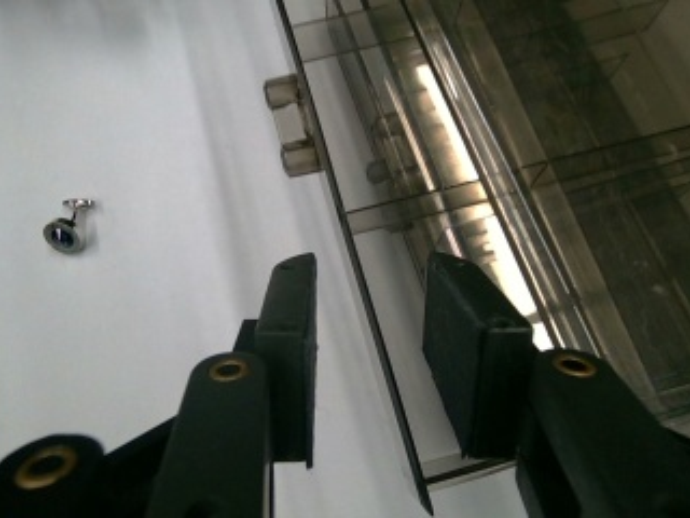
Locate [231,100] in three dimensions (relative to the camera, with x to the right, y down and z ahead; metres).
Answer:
(-0.063, -0.088, 0.257)

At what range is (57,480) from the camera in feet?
0.169

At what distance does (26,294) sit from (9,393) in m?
0.047

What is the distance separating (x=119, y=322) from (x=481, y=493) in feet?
0.585

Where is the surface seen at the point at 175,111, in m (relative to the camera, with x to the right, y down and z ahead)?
(-0.093, -0.081, 0.255)

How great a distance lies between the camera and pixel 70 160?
9.64 inches

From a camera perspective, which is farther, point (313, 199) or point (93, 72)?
point (93, 72)

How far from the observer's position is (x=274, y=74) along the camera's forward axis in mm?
262

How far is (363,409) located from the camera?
8.13 inches

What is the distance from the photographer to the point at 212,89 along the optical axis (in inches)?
10.20

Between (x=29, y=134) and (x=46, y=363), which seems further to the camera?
(x=29, y=134)

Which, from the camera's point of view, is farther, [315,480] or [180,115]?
[180,115]

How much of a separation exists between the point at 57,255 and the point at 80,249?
0.040 ft

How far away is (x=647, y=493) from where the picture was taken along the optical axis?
0.160 feet

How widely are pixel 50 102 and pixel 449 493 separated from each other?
0.286 metres

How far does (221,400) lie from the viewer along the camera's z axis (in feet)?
0.202

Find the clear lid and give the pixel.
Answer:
(382, 324)

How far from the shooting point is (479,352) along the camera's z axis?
2.92 inches
